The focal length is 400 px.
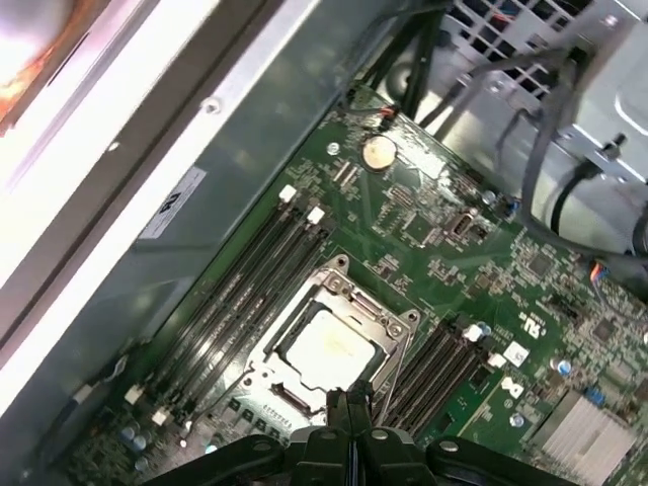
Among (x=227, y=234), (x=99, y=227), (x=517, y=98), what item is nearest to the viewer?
(x=99, y=227)

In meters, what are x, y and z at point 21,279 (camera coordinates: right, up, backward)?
(-0.073, -0.008, -0.096)

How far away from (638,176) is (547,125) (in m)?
0.043

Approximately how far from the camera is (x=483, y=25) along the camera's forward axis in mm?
233

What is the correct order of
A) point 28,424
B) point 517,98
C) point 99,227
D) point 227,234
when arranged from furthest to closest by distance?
point 517,98 → point 227,234 → point 28,424 → point 99,227

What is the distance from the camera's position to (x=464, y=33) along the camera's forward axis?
249 mm

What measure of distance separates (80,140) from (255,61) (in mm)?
222

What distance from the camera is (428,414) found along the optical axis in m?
0.247

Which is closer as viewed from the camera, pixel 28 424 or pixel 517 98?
pixel 28 424

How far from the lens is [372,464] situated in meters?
0.098

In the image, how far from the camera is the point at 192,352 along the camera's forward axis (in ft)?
0.813

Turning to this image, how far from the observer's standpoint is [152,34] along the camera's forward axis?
265 mm

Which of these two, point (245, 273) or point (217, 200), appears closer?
point (217, 200)

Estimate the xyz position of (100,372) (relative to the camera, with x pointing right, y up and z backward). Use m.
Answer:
(-0.119, -0.067, -0.214)

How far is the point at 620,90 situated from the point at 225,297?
0.733 ft

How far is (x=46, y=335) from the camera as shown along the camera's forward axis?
97mm

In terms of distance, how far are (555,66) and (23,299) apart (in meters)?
0.236

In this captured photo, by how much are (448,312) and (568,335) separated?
0.079 metres

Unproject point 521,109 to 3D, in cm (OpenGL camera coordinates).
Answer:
(13.2, 9.2, -26.4)

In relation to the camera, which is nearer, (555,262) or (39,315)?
(39,315)

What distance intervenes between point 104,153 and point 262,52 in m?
0.045

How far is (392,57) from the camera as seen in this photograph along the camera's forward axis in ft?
0.865

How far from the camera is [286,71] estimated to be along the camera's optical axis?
0.149 metres
